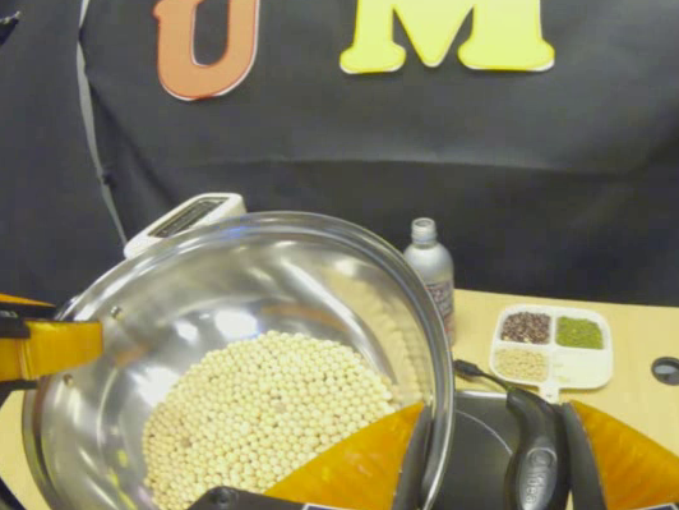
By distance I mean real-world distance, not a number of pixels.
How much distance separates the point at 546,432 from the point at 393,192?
0.660 meters

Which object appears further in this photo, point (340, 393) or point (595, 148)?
point (595, 148)

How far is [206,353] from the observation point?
0.877 feet

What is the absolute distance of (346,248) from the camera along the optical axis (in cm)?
22.8

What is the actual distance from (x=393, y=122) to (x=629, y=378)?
0.585 metres

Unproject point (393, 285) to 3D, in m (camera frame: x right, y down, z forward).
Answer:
(0.026, 0.017, 0.198)

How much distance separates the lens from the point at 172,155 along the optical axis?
0.886 m

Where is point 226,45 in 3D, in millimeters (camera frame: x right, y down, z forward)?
(-266, -449, 699)

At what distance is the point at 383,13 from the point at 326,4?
111 millimetres

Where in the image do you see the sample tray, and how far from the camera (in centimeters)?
(552,345), 46.3 centimeters

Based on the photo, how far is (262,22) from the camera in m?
0.659

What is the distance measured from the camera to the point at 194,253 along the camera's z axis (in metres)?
0.272

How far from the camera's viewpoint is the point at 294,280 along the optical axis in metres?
0.255

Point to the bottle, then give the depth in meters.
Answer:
[433, 270], 0.466 meters

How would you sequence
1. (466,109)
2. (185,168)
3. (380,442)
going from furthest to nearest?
(185,168) → (466,109) → (380,442)

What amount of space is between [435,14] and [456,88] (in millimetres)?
155

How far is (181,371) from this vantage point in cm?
25.8

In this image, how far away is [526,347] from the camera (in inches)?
18.74

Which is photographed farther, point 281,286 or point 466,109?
point 466,109
